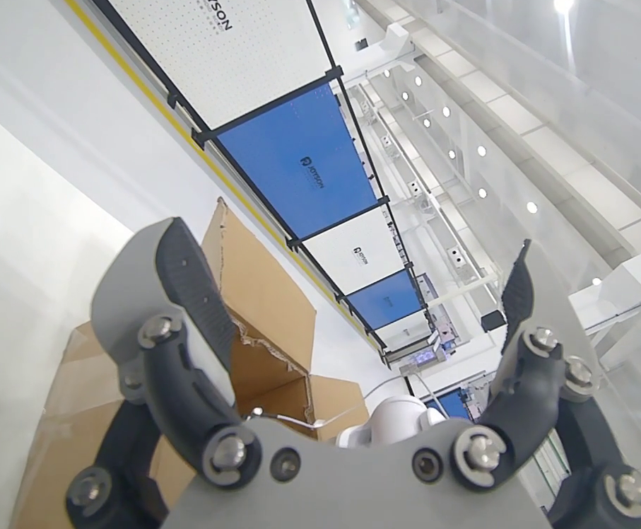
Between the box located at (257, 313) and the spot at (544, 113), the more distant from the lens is the spot at (544, 113).
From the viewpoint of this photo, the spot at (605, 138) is 643 cm away.
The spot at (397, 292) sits 498 cm from the camera.
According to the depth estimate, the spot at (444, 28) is 910 cm from the camera.
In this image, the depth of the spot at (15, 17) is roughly 130 cm.
